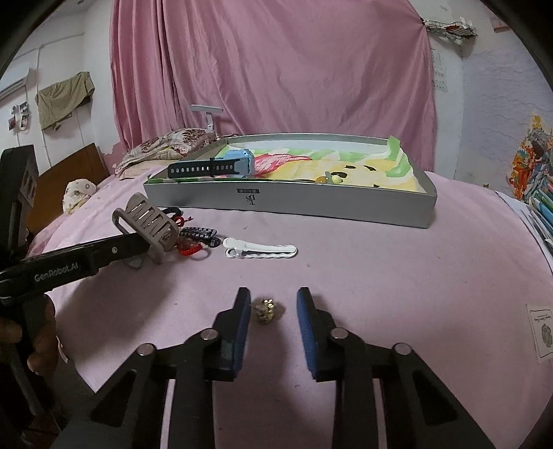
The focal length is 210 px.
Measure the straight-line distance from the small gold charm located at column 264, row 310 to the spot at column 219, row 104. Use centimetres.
~138.7 centimetres

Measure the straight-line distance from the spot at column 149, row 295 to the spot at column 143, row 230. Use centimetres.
~5.3 centimetres

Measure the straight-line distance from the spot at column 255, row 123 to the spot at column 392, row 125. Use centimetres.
~81.7 centimetres

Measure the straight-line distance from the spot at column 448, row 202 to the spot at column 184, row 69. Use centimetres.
~159.7 centimetres

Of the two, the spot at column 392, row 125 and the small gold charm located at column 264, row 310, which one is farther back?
the spot at column 392, row 125

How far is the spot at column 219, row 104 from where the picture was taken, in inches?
~43.8 inches

